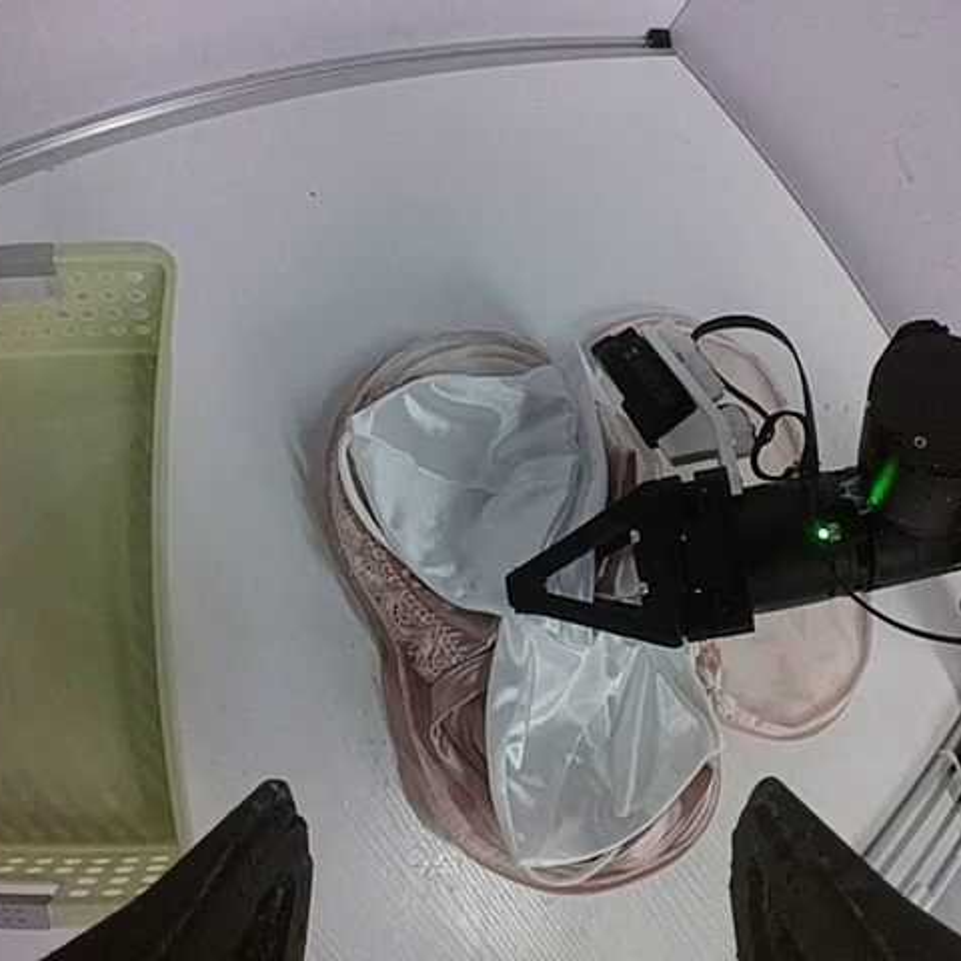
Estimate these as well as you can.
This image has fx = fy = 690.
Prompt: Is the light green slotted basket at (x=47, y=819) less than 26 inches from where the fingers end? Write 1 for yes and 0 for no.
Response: 1

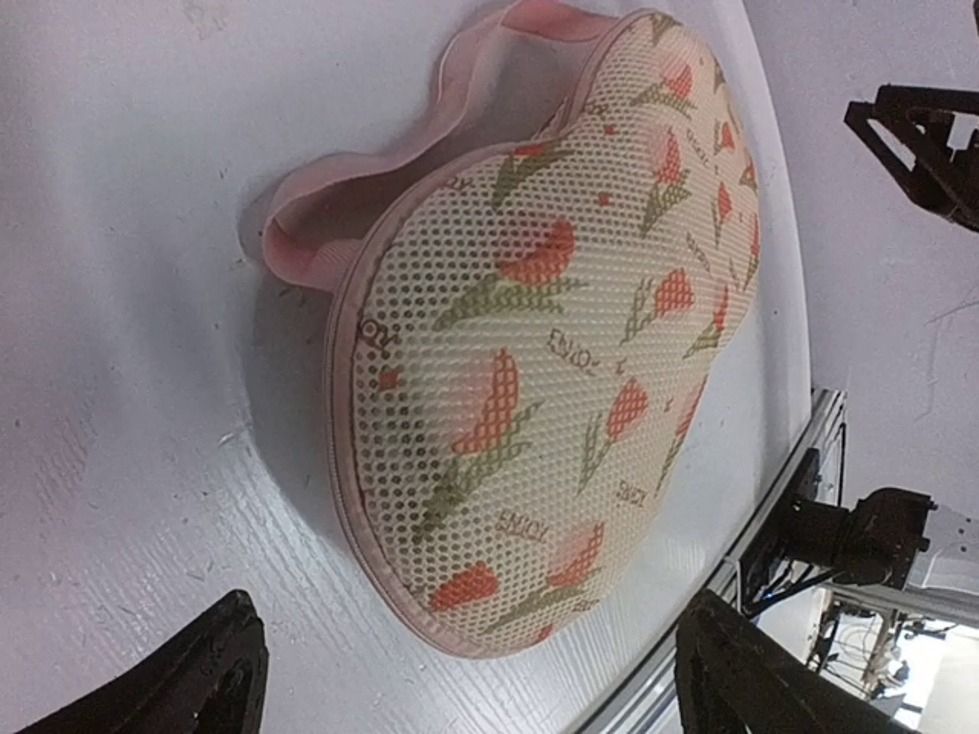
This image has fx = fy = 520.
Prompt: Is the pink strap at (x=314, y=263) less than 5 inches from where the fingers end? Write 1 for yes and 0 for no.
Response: 1

